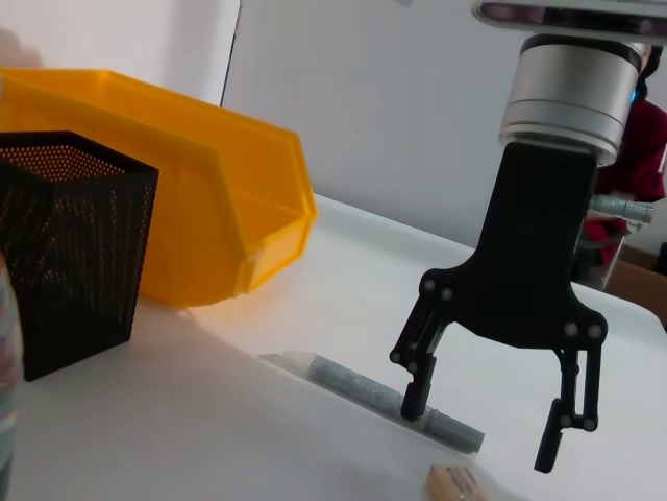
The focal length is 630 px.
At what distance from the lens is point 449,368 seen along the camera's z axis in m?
0.465

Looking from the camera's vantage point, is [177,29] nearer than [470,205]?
Yes

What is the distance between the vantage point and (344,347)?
0.451 metres

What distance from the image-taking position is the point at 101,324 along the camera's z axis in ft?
1.170

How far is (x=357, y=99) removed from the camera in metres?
0.809

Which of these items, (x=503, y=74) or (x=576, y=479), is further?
(x=503, y=74)

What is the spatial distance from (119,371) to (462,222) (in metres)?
0.554

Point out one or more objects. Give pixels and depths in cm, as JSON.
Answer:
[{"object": "pen holder", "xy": [63, 251], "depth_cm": 31.1}, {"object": "tan eraser", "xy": [458, 482], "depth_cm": 31.9}, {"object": "grey art knife", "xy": [365, 391], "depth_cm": 38.9}]

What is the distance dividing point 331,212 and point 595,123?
0.511 meters

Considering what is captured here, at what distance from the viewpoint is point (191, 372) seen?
1.221 feet

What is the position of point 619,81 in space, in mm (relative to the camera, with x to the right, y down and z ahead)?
(128, -75, 280)

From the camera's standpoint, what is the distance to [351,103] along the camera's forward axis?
2.666 ft

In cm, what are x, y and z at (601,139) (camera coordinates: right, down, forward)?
(12.1, -5.0, 28.2)

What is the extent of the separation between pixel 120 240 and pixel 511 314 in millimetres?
206

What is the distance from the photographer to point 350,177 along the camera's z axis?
33.03 inches

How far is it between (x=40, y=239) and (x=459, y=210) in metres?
0.597

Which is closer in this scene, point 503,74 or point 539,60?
point 539,60

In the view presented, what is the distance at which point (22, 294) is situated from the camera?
0.312 meters
